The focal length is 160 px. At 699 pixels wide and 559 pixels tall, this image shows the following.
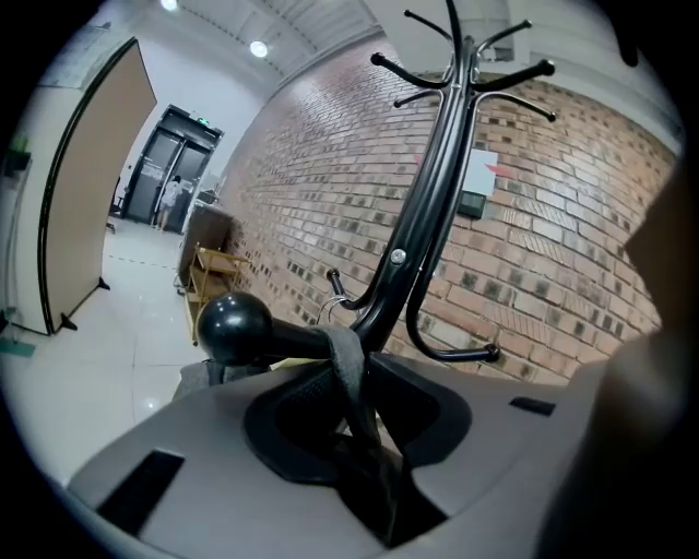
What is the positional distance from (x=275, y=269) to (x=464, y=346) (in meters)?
0.954

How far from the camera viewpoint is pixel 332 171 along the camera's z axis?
786 millimetres

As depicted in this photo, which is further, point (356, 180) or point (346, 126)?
point (346, 126)

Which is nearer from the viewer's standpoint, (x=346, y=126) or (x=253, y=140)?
(x=346, y=126)

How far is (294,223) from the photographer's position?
884mm

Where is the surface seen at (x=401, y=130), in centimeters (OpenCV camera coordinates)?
(23.3, -68.7, 59.2)

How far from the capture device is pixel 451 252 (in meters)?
0.448

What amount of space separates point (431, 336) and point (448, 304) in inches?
4.25

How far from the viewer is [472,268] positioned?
0.411 metres

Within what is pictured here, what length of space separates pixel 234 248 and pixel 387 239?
4.787 feet

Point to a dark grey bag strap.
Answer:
[347, 376]

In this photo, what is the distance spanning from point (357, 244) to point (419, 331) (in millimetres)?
387

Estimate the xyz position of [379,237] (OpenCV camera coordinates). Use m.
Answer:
(0.104, -0.151, 0.589)

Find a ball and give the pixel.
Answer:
(234,324)

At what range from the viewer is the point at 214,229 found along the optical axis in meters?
1.290

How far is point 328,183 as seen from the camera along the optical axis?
0.786 metres

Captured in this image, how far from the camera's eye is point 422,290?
0.136 metres

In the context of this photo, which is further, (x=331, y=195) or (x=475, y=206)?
(x=331, y=195)

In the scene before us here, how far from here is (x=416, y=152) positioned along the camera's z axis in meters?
0.543
